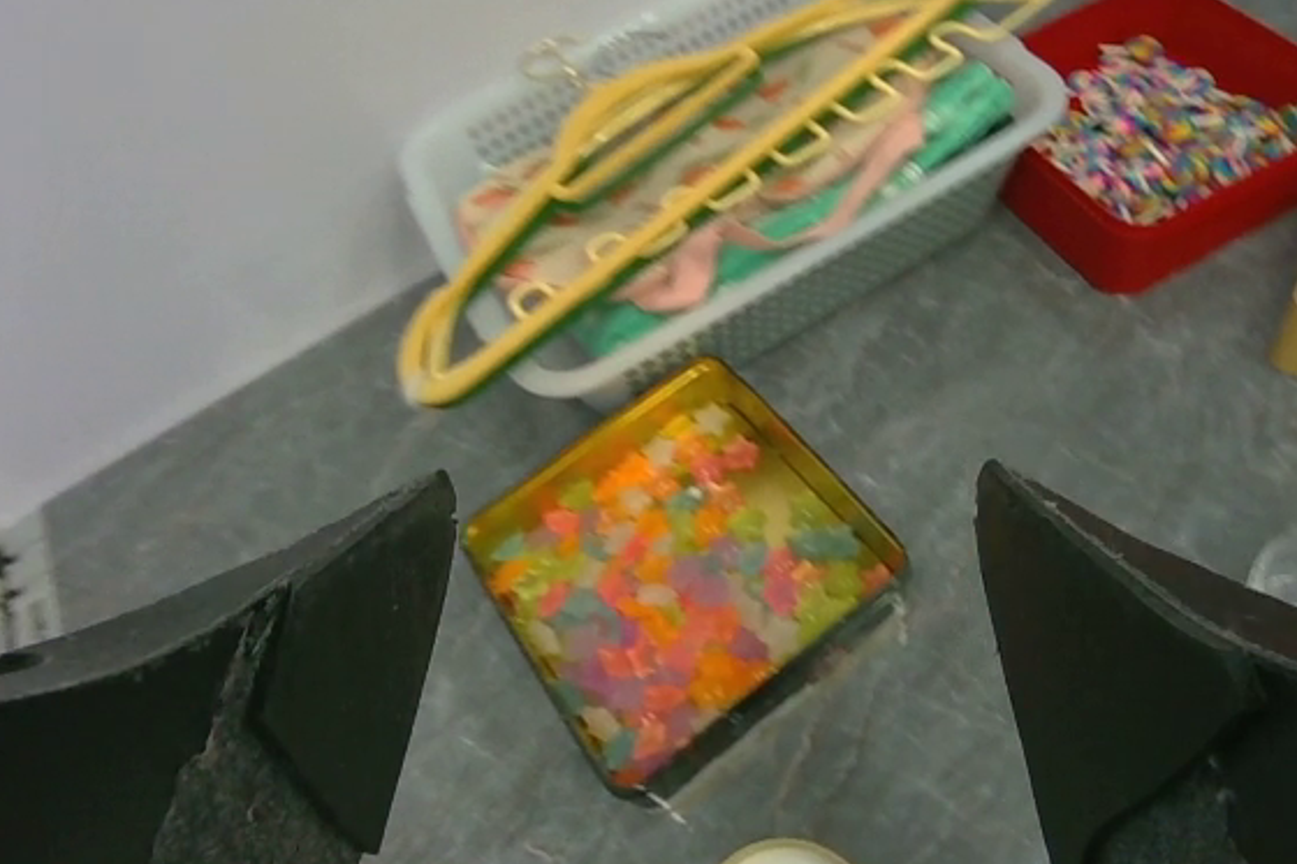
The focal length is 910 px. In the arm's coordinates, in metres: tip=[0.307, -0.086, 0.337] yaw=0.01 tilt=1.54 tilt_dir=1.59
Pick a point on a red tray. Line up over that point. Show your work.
Red tray: at (1122, 258)
Where the gripper would land: (876, 857)
Gap right in the image ≈ 0.174 m
Gap up in the image ≈ 0.294 m
Image right, in the arm's axes = (cos(yaw), sin(yaw)) = (cos(0.01), sin(0.01)) = (1.000, 0.010)
Image up, in the arm's axes = (-sin(yaw), cos(yaw)) = (-0.010, 1.000)
Move = gap right × image right + gap up × image up = 0.174 × (1.000, 0.010) + 0.294 × (-0.010, 1.000) = (0.171, 0.296) m
New position = tip + move = (0.307, -0.086) + (0.171, 0.296) = (0.478, 0.210) m
Length of the move = √(0.171² + 0.296²) = 0.342 m
Lined up already (within 0.02 m)? 0.342 ≥ 0.02, so no
